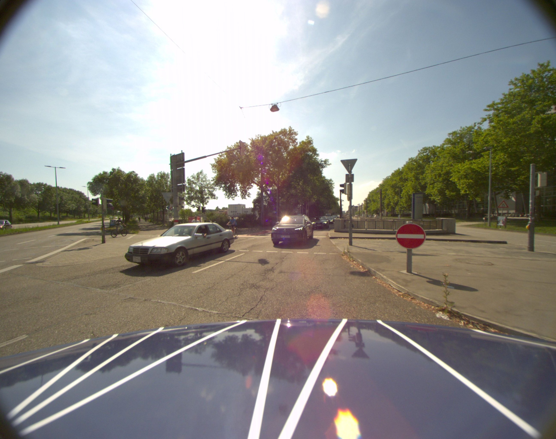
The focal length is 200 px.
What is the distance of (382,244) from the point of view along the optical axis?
1045 cm

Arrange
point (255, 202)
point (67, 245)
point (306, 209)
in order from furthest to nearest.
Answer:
point (306, 209) > point (255, 202) > point (67, 245)

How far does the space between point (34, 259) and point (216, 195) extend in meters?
21.2

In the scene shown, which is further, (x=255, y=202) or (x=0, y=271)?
(x=255, y=202)

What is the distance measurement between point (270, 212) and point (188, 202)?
13.1 m

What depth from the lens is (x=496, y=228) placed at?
1926 cm

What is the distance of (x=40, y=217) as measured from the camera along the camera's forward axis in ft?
197

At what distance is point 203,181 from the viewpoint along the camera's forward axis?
2798 cm

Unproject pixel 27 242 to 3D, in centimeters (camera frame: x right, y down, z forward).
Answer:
(-1881, 158, 1460)

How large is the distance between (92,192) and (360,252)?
32.9 m

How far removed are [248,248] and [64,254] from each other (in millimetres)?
9376

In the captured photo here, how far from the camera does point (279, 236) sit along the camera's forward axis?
36.5ft

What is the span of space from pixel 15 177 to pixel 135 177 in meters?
42.0

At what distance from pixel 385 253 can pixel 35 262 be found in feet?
48.5

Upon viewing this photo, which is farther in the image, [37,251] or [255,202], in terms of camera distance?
[255,202]

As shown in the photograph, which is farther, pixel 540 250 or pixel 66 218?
pixel 66 218

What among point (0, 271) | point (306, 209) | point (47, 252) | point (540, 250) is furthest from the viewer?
point (306, 209)

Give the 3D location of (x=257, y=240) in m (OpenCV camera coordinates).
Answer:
(-1.58, 1.37, 14.38)

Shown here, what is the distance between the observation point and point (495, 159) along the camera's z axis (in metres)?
23.3

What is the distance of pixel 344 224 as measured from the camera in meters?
15.9

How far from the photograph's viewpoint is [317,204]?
68947mm

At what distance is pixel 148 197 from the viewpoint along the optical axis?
3128cm

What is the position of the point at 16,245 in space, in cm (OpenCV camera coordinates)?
(-1778, 161, 1321)
